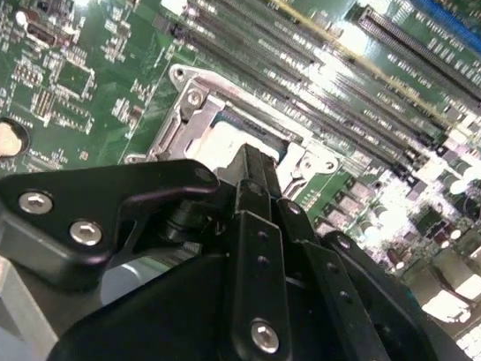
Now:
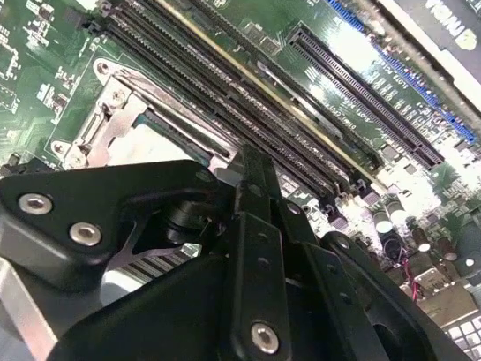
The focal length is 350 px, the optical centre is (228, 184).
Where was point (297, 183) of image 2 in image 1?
[370, 157]
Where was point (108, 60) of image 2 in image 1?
[182, 66]
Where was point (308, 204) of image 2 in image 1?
[380, 178]
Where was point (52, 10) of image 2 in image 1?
[129, 26]
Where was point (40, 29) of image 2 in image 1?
[117, 46]
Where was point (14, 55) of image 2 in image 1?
[91, 75]
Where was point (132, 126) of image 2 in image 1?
[210, 126]
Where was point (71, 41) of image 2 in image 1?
[147, 53]
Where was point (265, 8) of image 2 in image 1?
out of view
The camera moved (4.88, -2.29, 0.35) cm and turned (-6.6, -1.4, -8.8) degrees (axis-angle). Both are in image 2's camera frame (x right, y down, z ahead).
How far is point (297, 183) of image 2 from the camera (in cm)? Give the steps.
In image 1: (370, 157)
Lens distortion: small
Without the rotation = (370, 157) rotated by (6.6, 1.4, 8.8) degrees = (387, 139)
Parallax in x = 387 - 297 = 90 px
Pixels from centre = 387 - 228 = 159 px
Depth = (focal length × move right - pixels from centre × move ahead) / parallax = (350 × 4.88 - 159 × 0.35) / 90 = (1708 - 55.65) / 90 = 1652.35 / 90 = 18.4 cm
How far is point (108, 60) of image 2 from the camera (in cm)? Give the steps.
In image 1: (182, 66)
Lens distortion: small
Without the rotation = (182, 66) rotated by (6.6, 1.4, 8.8) degrees = (211, 14)
Parallax in x = 211 - 108 = 103 px
Pixels from centre = 211 - 228 = -17 px
Depth = (focal length × move right - pixels from centre × move ahead) / parallax = (350 × 4.88 - (-17) × 0.35) / 103 = (1708 - (-5.95)) / 103 = 1713.95 / 103 = 16.6 cm
